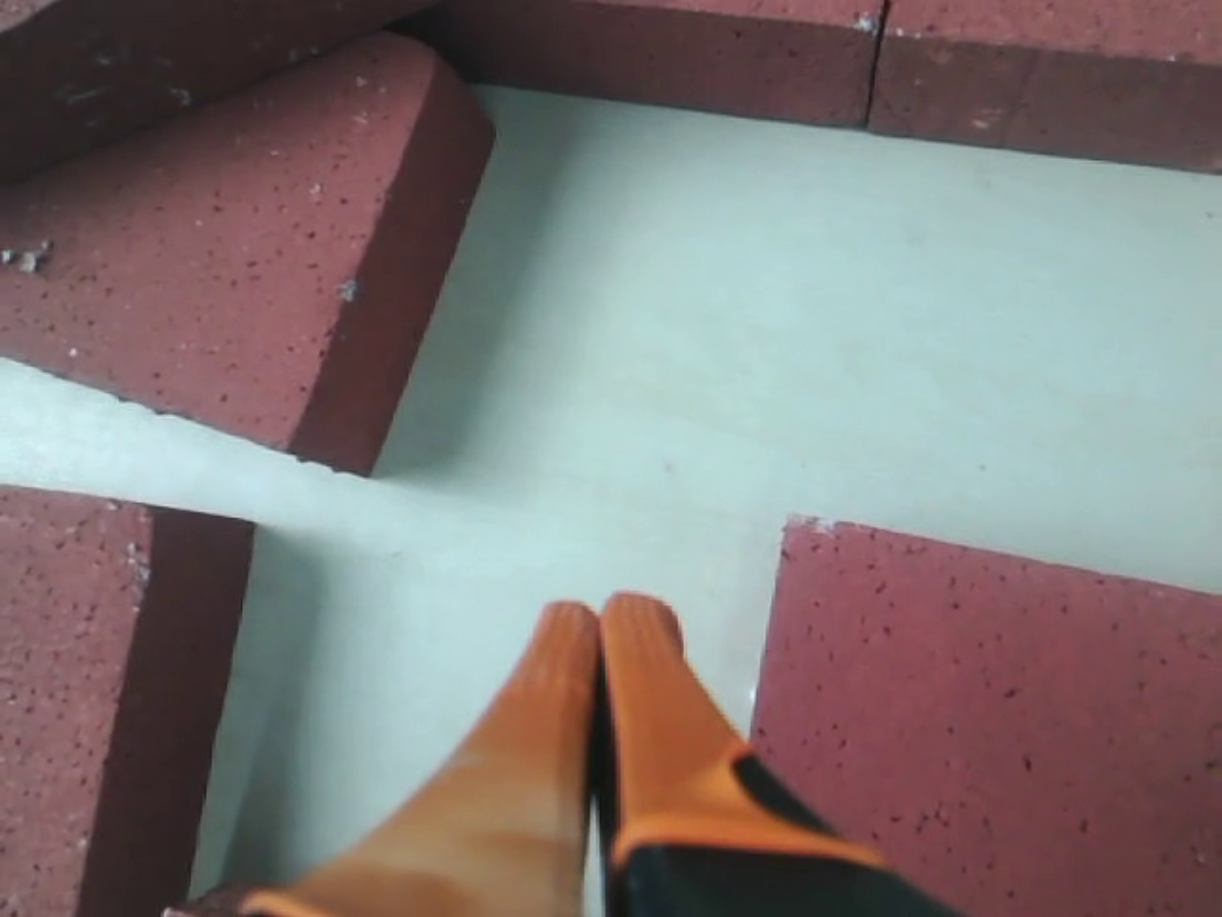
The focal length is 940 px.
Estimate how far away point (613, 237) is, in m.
0.290
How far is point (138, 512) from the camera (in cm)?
24.5
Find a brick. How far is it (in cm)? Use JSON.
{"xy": [243, 276], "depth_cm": 25.6}
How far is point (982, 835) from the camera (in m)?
0.193
